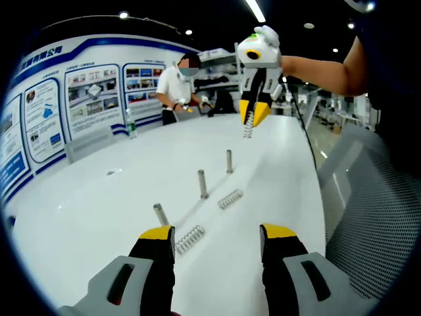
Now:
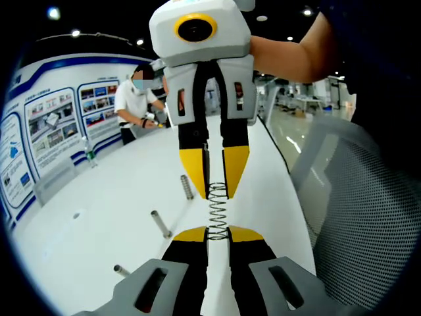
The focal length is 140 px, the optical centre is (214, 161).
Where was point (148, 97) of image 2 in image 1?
[191, 85]
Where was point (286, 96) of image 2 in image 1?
[327, 109]
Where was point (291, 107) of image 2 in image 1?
[330, 121]
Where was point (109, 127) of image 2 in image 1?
[150, 107]
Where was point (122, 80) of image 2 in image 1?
[168, 65]
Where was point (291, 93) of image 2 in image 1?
[332, 107]
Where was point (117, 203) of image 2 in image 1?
[156, 168]
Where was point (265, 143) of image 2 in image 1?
[300, 146]
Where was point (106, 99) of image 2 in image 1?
[151, 80]
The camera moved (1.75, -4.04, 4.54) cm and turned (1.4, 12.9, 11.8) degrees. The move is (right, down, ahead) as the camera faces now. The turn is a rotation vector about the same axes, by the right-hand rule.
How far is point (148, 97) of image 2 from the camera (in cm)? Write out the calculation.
Match in image 1: (191, 85)
Lens distortion: too large to triangulate
Depth by eye ≈ 128.2 cm
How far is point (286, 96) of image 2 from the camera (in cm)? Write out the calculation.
Match in image 1: (327, 109)
Lens distortion: too large to triangulate
Depth by eye ≈ 441.1 cm
